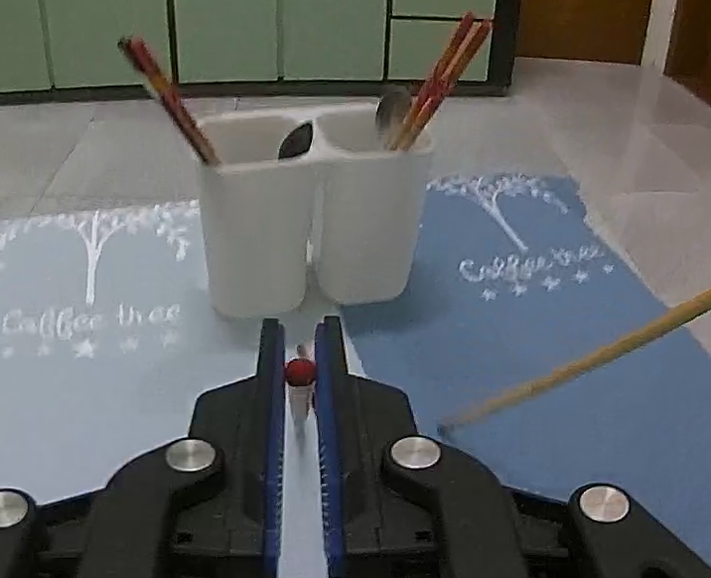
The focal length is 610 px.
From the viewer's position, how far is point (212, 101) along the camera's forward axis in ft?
6.41

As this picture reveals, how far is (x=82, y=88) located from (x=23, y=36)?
0.30m

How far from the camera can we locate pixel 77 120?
1820mm

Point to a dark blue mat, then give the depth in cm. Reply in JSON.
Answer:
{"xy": [643, 398], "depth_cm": 37.1}

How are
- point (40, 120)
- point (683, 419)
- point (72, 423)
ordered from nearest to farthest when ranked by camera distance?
point (72, 423)
point (683, 419)
point (40, 120)

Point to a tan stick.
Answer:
(596, 360)

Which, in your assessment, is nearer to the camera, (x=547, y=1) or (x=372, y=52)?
(x=372, y=52)

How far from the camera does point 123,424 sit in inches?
13.16

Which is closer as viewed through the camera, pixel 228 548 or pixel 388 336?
pixel 228 548

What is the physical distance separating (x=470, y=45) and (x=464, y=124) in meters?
1.70

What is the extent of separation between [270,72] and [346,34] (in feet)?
0.96

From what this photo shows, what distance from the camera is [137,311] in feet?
1.34

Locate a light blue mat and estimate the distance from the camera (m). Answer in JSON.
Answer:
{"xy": [39, 345], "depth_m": 0.372}

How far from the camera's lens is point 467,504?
0.07 meters

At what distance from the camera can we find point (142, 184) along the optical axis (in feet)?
5.00

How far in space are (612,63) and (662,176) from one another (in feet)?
3.84

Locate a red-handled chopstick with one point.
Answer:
[295,373]

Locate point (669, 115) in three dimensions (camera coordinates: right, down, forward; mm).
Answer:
(1263, -625, 2117)

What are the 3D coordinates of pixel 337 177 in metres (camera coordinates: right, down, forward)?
(-0.011, -0.067, 0.361)

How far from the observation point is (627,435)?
1.140 ft

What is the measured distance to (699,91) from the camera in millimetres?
2362
